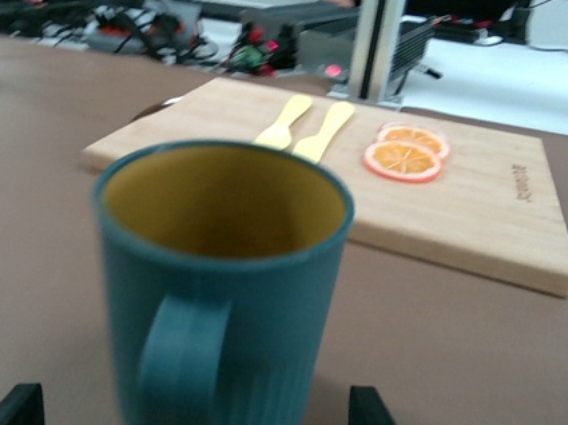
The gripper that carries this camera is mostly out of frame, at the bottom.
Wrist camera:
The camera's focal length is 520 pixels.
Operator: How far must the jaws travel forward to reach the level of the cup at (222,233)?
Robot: approximately 5.1cm
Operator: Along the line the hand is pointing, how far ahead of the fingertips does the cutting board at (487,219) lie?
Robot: approximately 17.2cm
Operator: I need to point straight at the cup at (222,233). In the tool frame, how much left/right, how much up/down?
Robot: right: 0.8cm / up: 5.3cm
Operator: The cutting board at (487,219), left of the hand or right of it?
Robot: right
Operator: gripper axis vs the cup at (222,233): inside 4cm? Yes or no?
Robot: no
